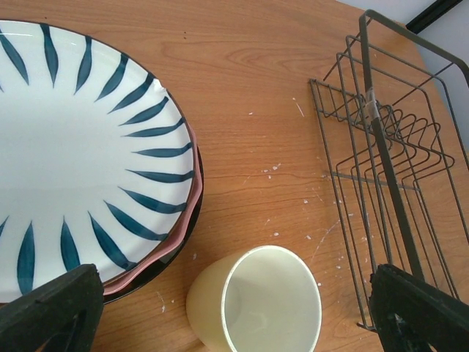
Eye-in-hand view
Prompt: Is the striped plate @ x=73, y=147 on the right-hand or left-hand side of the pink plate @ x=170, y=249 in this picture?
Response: left

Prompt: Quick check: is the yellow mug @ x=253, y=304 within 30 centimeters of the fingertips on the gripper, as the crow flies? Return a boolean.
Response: true

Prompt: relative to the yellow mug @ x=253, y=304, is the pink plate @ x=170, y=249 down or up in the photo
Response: up

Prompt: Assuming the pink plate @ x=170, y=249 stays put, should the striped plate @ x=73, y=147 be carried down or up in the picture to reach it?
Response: down

